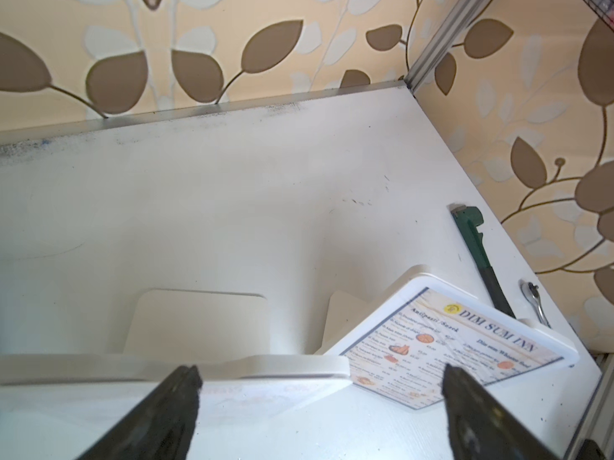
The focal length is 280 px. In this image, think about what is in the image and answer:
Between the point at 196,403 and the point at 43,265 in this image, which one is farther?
the point at 43,265

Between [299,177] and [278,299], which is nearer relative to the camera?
[278,299]

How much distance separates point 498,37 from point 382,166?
36.3 centimetres

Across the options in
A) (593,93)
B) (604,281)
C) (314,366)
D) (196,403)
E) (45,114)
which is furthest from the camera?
(604,281)

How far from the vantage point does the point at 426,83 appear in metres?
0.712

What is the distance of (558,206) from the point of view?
562mm

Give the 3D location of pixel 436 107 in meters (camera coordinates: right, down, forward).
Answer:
(0.341, -0.300, 0.709)

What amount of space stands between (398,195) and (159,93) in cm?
42.8

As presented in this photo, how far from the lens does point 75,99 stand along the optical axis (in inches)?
14.65

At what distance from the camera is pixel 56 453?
264mm

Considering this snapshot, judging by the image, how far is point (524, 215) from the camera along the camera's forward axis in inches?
24.41

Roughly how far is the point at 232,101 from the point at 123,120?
16.9 cm

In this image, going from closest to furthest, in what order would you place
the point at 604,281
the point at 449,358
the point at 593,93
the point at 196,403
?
the point at 196,403 < the point at 449,358 < the point at 593,93 < the point at 604,281

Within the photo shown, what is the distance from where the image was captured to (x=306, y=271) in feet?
1.335

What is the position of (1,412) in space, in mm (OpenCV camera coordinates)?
(-267, 150, 262)

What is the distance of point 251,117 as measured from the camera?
1.576ft

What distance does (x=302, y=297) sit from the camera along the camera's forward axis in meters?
0.390

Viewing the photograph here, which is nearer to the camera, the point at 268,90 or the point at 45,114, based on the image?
the point at 45,114

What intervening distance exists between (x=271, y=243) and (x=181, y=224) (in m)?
0.120

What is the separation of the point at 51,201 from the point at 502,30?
0.810 m

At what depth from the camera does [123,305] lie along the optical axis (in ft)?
1.056

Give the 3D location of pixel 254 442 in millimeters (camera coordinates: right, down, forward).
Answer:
(-56, 215, 312)

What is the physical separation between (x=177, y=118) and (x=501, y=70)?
649 millimetres
